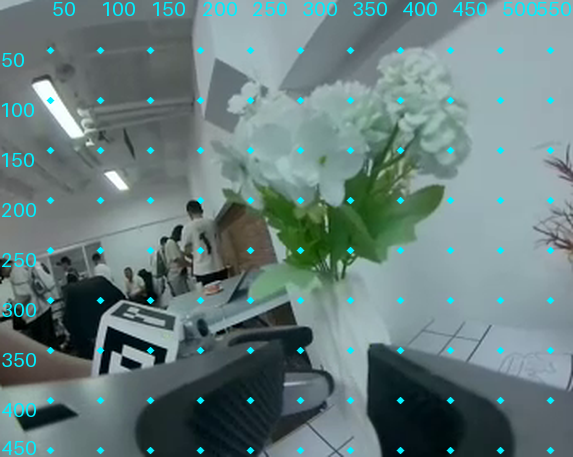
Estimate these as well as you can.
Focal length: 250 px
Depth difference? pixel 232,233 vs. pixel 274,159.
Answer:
291.0 cm
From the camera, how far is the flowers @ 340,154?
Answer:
11.0 cm
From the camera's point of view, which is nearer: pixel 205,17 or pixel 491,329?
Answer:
pixel 491,329
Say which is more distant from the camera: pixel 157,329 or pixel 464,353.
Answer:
pixel 464,353
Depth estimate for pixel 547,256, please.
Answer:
31.0 cm
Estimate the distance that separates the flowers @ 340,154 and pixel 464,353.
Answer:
39.4 cm
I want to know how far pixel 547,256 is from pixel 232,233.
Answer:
295.2 cm
